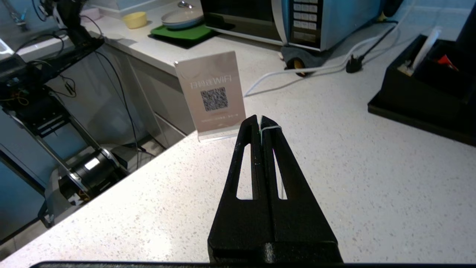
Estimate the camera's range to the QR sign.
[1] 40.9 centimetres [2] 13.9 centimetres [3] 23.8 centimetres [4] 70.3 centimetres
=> [1] 40.9 centimetres
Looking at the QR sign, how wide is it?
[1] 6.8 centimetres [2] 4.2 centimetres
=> [2] 4.2 centimetres
